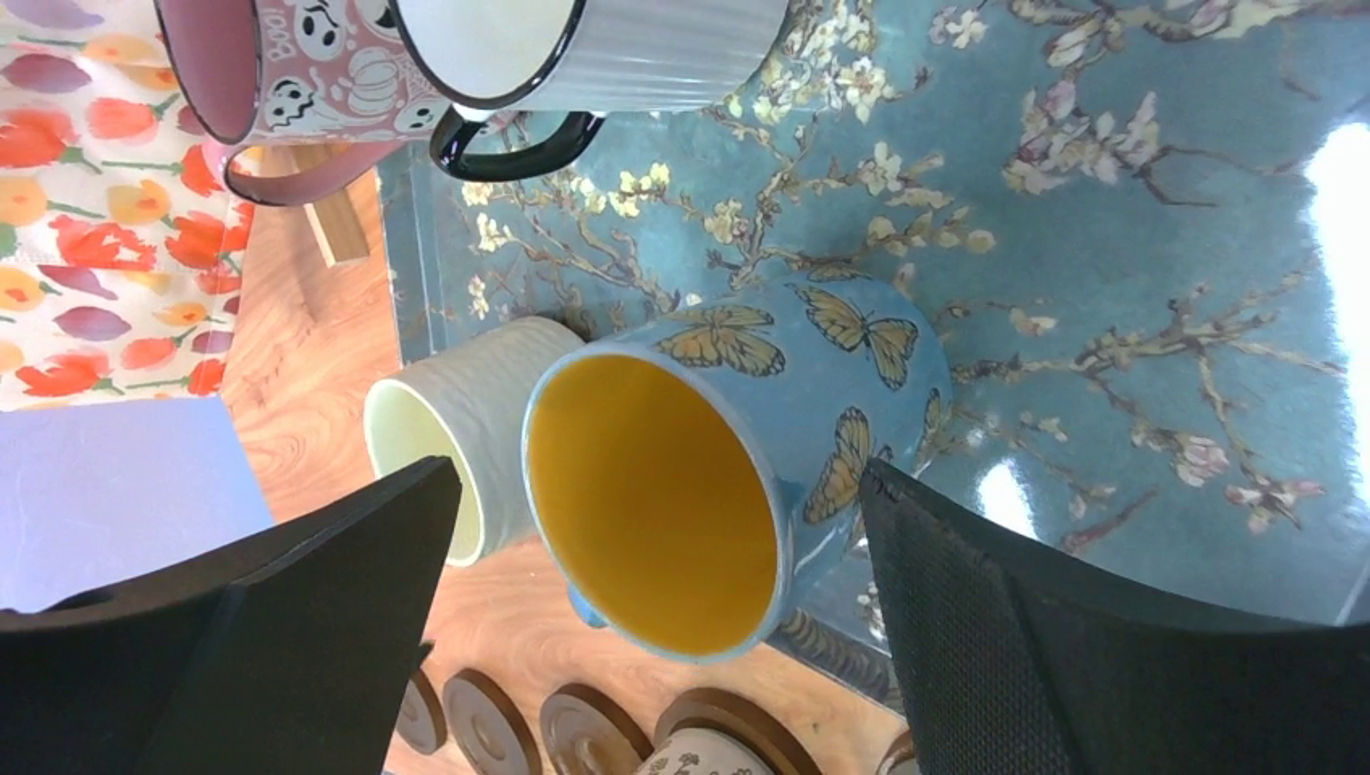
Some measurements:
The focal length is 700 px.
From this photo, how wide is the blue-handled mug at 677,428?
Answer:
7.3cm
Estimate the actual length of the blue-handled mug at 677,428.
Answer:
12.8cm
Which one's nearer, the blue-handled mug at 677,428 or the cream mug at 445,410?
Answer:
the blue-handled mug
